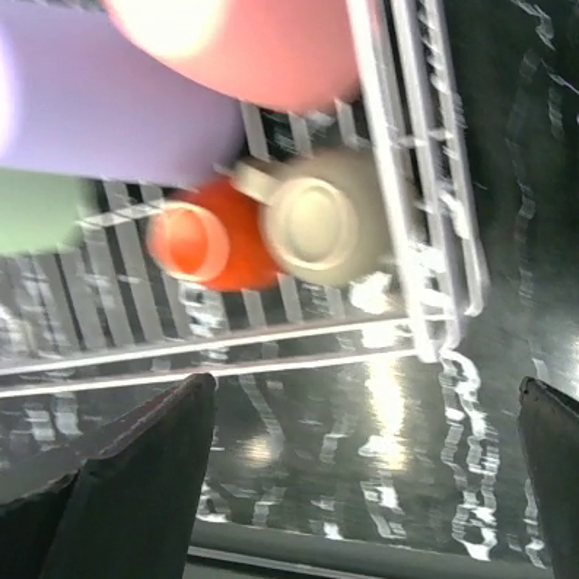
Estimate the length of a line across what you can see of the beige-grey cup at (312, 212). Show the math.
Real span ~ 6.0 cm
Edge pixels: (302, 159), (327, 285)
Apparent span = sqrt((327 - 302)**2 + (285 - 159)**2) = 128 px
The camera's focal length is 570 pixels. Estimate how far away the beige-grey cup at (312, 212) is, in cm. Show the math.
Depth = focal length * real span / apparent span = 570 * 6.0 / 128 = 26.7 cm
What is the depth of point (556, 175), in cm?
30.3
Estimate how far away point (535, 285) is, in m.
0.320
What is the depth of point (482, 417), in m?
0.351
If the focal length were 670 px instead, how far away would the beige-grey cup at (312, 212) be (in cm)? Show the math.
Depth = focal length * real span / apparent span = 670 * 6.0 / 128 = 31.4 cm
